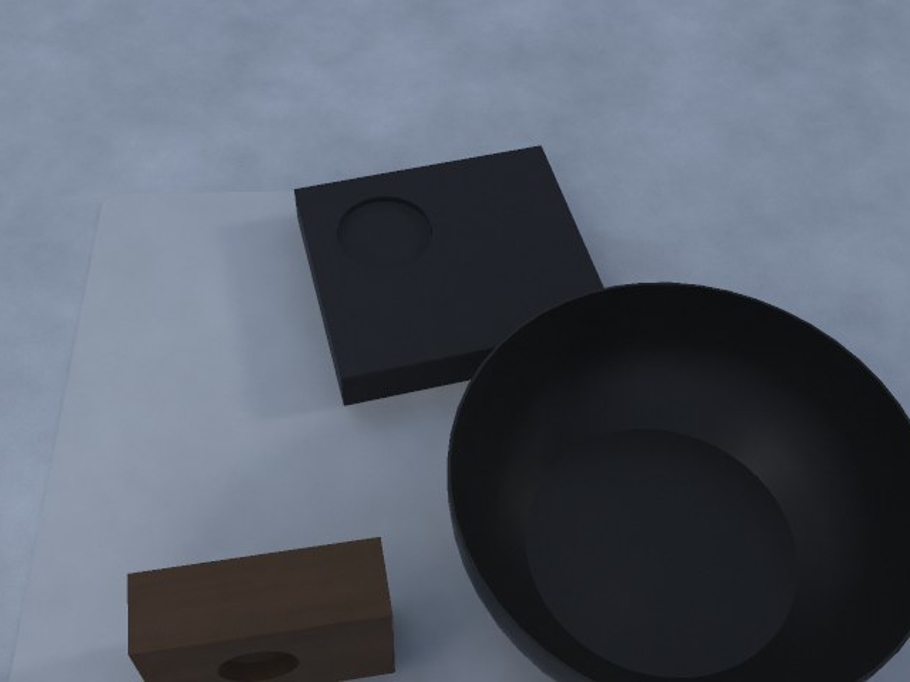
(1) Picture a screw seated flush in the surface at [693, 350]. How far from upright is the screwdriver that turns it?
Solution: 63 deg
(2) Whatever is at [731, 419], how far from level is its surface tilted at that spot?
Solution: 41 deg
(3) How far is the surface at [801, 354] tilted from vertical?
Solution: 9 deg
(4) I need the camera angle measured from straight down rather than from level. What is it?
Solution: 36 deg
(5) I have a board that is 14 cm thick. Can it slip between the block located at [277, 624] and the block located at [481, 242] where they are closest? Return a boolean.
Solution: false
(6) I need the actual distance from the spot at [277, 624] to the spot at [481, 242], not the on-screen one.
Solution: 22 cm
